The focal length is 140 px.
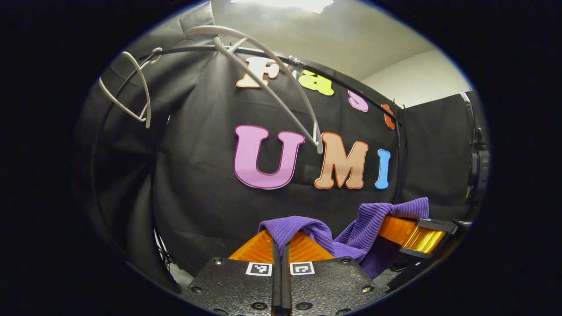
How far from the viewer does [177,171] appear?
1.422ft

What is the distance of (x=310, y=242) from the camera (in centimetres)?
10.1

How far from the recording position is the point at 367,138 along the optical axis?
0.688 metres

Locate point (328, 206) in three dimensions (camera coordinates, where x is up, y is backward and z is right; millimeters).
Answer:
(-244, -591, 222)

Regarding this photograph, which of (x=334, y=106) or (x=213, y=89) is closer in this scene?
(x=213, y=89)

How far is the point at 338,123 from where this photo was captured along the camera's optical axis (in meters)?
0.660

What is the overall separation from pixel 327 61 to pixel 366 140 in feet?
6.186

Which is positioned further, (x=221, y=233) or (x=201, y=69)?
(x=201, y=69)

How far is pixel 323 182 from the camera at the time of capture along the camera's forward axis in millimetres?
588

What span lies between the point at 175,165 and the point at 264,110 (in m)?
0.465

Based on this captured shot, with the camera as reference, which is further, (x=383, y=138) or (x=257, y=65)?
(x=383, y=138)

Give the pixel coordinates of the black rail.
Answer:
(342,81)

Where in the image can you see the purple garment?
[307, 230]

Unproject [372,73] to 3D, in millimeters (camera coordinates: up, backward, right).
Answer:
(1651, -1511, 1523)

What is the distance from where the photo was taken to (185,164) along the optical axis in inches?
17.81

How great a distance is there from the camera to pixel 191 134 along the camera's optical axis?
48.1 cm

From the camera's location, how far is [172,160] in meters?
0.431

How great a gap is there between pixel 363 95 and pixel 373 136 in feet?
1.708

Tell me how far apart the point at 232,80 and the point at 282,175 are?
59.4 cm
